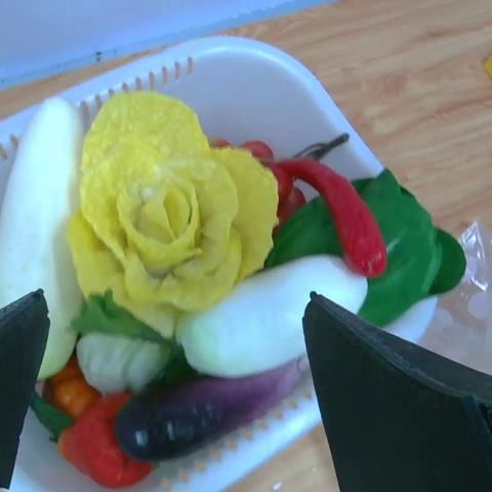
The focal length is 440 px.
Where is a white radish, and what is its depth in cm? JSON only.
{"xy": [240, 337], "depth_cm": 26.4}
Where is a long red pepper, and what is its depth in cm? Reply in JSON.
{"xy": [361, 236], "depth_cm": 27.3}
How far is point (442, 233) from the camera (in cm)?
30.2
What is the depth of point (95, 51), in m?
0.531
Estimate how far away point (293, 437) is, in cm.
27.6
